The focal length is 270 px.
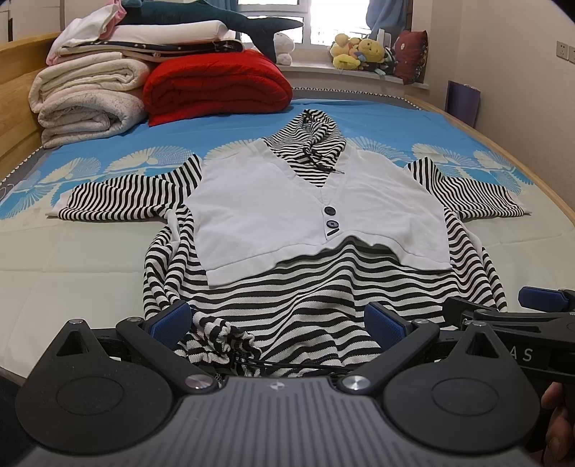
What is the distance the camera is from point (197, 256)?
37.5 centimetres

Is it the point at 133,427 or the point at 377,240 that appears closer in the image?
the point at 133,427

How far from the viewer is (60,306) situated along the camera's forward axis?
0.954 ft

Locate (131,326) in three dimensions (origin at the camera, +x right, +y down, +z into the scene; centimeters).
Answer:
(-5.6, 3.2, 8.4)

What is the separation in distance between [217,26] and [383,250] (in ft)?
3.34

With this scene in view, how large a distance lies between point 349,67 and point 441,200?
1.22 m

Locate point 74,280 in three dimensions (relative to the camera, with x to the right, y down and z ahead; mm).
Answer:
(-334, 65, 331)

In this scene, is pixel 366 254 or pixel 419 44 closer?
pixel 366 254

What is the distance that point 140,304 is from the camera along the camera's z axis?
311mm

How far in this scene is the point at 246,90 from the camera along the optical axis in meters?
0.88

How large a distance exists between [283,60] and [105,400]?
163.3cm

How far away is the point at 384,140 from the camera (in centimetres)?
77.4

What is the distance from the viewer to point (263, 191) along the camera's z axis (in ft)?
1.68

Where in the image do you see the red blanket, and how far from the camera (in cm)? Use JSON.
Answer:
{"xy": [216, 86], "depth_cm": 84.0}

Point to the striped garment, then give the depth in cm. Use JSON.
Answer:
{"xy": [306, 298], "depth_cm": 29.1}

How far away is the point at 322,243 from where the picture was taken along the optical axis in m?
0.39

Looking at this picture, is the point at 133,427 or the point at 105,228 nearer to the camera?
the point at 133,427

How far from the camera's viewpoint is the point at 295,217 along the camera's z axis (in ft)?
1.48

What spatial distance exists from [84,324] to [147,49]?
114.7cm
